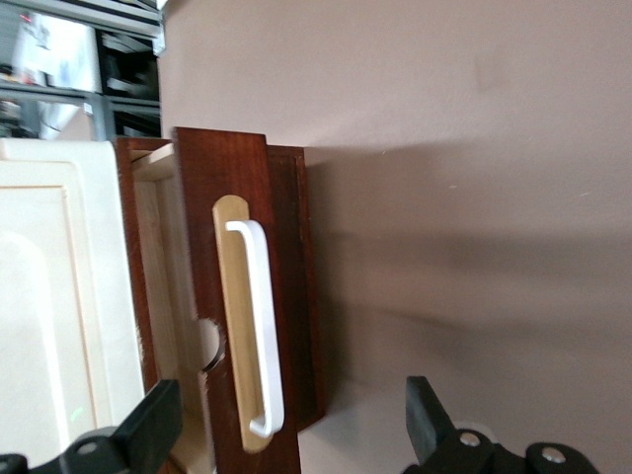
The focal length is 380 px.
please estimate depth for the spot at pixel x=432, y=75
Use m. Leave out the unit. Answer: 0.311
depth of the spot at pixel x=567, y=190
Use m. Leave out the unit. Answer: 0.249
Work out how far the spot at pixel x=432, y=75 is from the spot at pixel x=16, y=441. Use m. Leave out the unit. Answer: 0.432
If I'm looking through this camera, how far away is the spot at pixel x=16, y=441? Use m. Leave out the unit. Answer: 0.291
